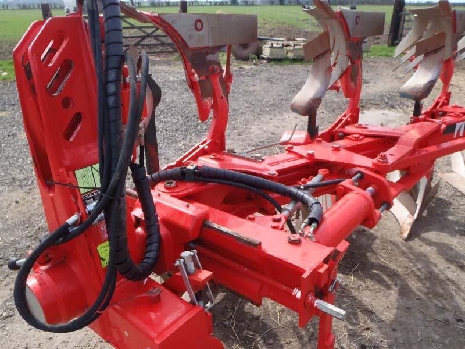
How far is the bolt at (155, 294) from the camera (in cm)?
123.7
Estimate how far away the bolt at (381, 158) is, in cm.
179.4
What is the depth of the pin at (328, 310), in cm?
112.2
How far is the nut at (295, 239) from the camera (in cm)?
129.0
